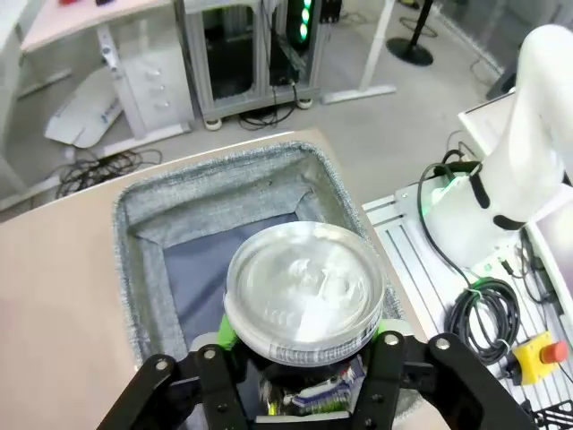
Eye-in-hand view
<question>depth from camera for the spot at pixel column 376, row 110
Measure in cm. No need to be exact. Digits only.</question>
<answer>174</answer>
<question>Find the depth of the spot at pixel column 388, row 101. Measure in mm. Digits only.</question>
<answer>1791</answer>
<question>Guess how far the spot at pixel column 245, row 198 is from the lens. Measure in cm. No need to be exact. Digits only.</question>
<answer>37</answer>
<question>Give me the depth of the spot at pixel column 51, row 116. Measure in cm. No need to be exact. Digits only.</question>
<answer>163</answer>
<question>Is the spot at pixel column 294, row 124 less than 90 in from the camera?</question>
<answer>Yep</answer>
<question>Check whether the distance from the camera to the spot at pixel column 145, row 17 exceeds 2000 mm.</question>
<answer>Nope</answer>
